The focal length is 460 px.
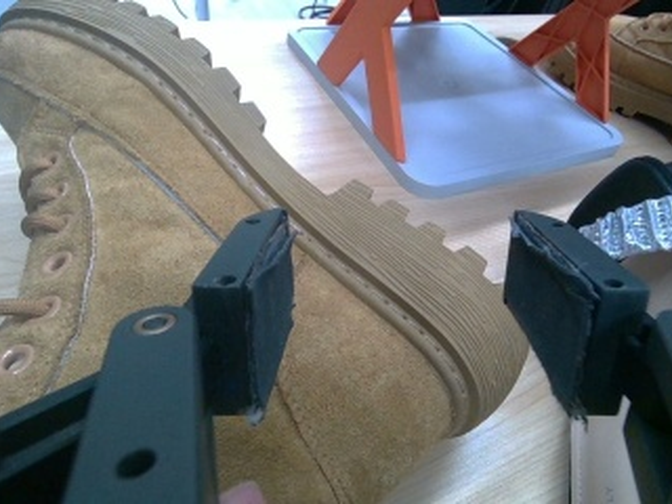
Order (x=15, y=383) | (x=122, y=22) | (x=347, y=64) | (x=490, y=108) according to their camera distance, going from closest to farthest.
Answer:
(x=15, y=383)
(x=122, y=22)
(x=347, y=64)
(x=490, y=108)

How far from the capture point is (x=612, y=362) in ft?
0.248

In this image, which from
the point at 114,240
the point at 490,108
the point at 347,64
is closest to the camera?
the point at 114,240

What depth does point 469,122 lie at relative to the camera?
0.382m

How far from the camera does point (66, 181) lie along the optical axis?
16.7 centimetres

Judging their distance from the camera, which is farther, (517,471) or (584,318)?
(517,471)

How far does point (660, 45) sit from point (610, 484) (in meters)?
0.419

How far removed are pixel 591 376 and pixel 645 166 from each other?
7.70 inches

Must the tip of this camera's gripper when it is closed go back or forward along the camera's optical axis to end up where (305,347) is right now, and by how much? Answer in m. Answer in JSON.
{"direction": "forward", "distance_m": 0.034}

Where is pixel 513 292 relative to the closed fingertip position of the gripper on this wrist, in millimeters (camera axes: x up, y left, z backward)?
(-15, -30, -1)

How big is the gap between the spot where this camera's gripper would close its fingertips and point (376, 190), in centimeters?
21.8

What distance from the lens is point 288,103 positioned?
0.376 metres

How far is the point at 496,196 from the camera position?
33.5 cm

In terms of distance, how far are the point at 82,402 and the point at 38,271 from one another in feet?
0.316

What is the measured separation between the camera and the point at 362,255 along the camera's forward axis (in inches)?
6.30

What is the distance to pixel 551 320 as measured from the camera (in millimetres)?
87

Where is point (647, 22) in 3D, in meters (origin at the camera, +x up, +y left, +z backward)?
(0.223, -0.302, -0.415)

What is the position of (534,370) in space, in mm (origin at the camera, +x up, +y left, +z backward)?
(-64, -108, -239)

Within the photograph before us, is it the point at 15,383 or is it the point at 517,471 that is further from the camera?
the point at 517,471

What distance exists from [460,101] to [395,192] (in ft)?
0.473

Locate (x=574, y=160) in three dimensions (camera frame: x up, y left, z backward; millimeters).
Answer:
(79, -205, -376)

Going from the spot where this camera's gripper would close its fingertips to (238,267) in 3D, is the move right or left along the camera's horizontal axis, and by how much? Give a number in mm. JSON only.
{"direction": "left", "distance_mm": 30}

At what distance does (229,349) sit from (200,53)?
0.543 feet

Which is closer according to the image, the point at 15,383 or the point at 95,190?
the point at 15,383

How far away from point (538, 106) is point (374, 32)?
203 millimetres

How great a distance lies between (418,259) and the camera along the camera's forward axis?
16.2cm

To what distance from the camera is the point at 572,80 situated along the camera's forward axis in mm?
465
